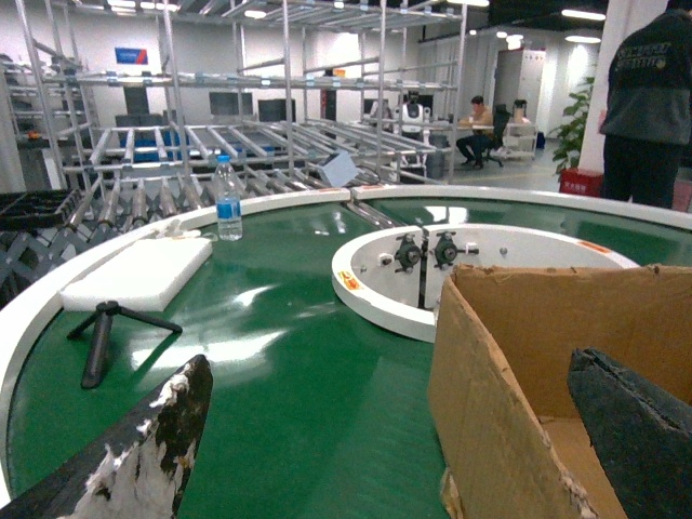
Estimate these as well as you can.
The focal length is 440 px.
> I'd like to know which is nearer the camera: the spot at pixel (x=285, y=280) or the small black tripod at (x=104, y=336).
a: the small black tripod at (x=104, y=336)
b: the spot at pixel (x=285, y=280)
a
> How far away does the white foam slab at (x=141, y=273) sit from the point where this was shot?
a: 16 in
b: 23 in
c: 34 in
c
> How far from the camera would you say the spot at pixel (x=387, y=242) is?
a: 43 in
b: 79 in
c: 23 in
a
> How far are the spot at pixel (x=519, y=394) and the spot at pixel (x=322, y=194) from each other?
a: 27 in
b: 52 in
b
> which of the spot at pixel (x=519, y=394) and the spot at pixel (x=458, y=279) does the camera see from farther away
a: the spot at pixel (x=458, y=279)
b: the spot at pixel (x=519, y=394)
a
> Say which is nearer to the lens: the spot at pixel (x=290, y=457) or the spot at pixel (x=322, y=194).
a: the spot at pixel (x=322, y=194)
b: the spot at pixel (x=290, y=457)
b
> how far the small black tripod at (x=104, y=336) from the white foam slab at (x=141, y=273)
a: 5 in
b: 10 in
b
> Give me the range from the camera to the spot at pixel (x=137, y=320).
a: 111 in
b: 13 in
c: 27 in
d: 55 in
c
